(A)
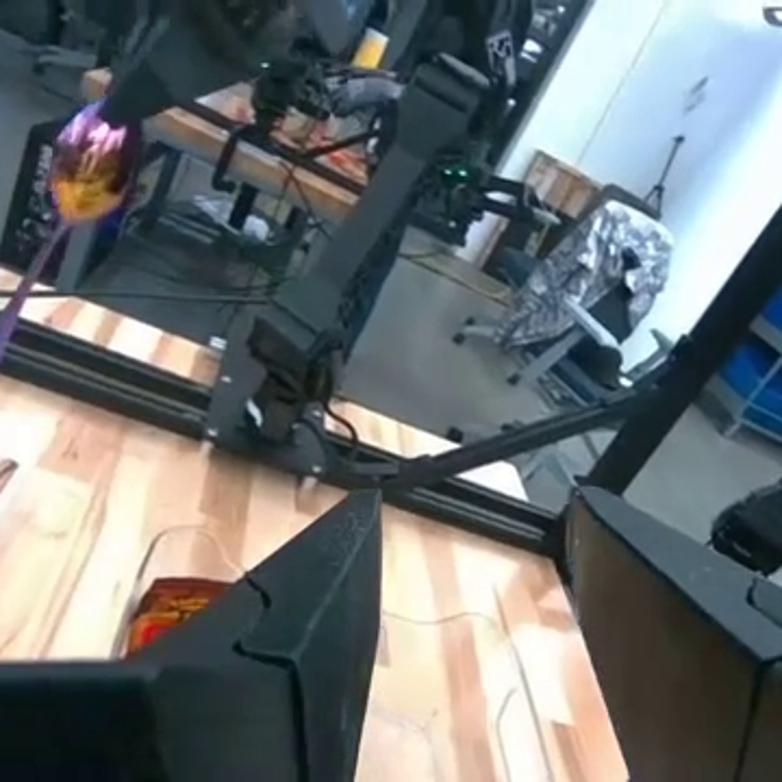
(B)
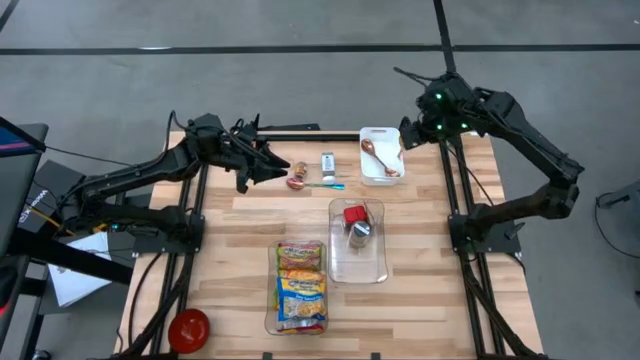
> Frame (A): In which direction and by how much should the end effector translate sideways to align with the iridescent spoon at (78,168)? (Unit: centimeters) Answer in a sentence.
Compared with the fingertips, the iridescent spoon at (78,168) sits off to the side by 18.6 cm to the left.
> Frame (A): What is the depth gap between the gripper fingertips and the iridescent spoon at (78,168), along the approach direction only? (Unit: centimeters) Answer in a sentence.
Along where the gripper points, the separation between its tips and the iridescent spoon at (78,168) is 27.7 cm.
